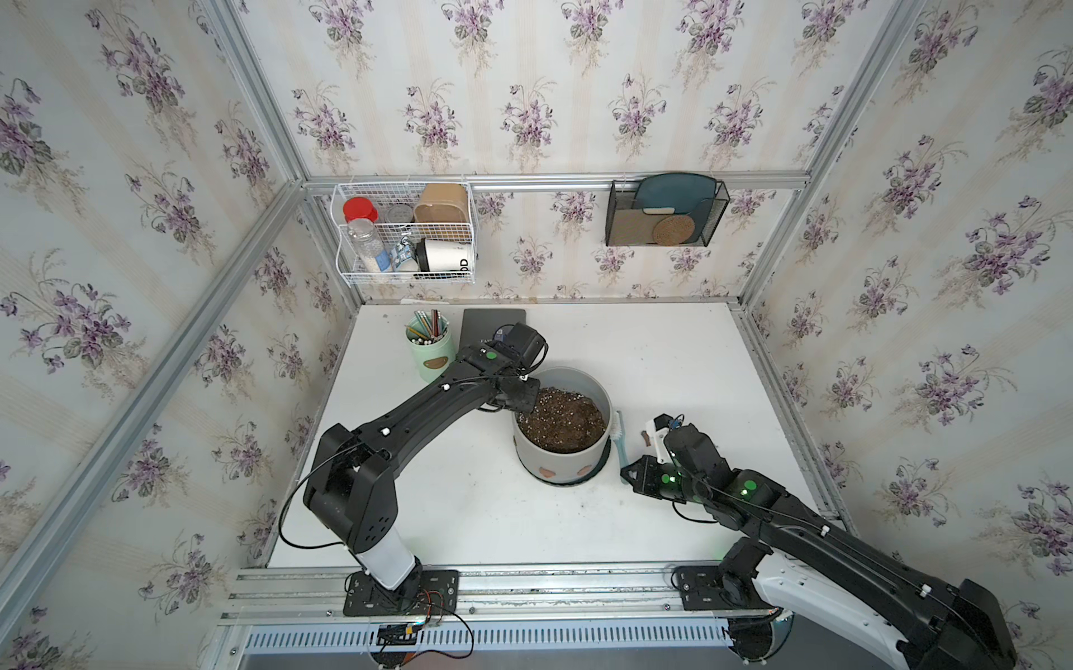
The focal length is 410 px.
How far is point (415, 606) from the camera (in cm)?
72.7
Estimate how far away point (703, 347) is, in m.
1.12
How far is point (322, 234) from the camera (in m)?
1.04
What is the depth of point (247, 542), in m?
0.80
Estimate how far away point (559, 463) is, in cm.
81.2
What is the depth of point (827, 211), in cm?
95.4
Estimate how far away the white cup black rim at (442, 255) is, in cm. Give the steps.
Edge pixels: (414, 255), (470, 255)
True size ~ 12.5 cm
Size in pixels = 470 - 414 = 56 px
Distance = focal length * true size / size in pixels = 410 * 12.5 / 56 = 91.5 cm
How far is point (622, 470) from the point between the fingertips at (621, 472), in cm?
0.8
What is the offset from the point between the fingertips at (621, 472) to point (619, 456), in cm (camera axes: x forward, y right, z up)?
2.6, 0.1, 2.2
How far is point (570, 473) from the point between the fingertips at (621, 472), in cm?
10.0
